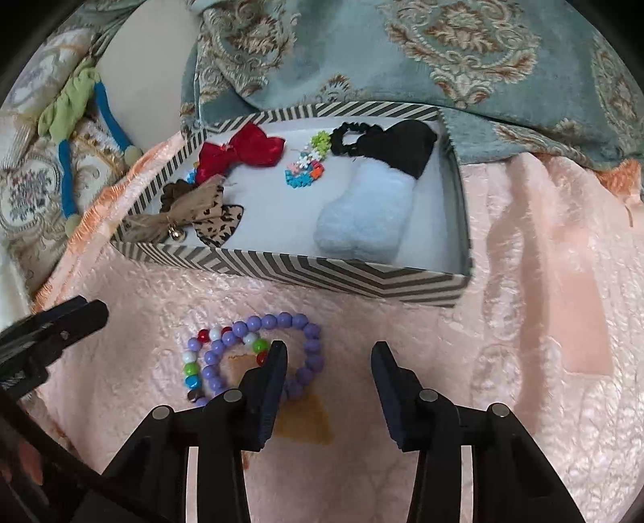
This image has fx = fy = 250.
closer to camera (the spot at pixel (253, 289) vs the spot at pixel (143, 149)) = spot at pixel (253, 289)
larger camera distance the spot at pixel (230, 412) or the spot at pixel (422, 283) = spot at pixel (422, 283)
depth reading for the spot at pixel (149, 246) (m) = 0.165
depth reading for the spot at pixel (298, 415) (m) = 0.114
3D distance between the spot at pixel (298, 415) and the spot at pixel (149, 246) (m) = 0.172
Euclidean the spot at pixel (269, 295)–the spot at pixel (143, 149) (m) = 0.755
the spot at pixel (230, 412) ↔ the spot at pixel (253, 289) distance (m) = 0.104
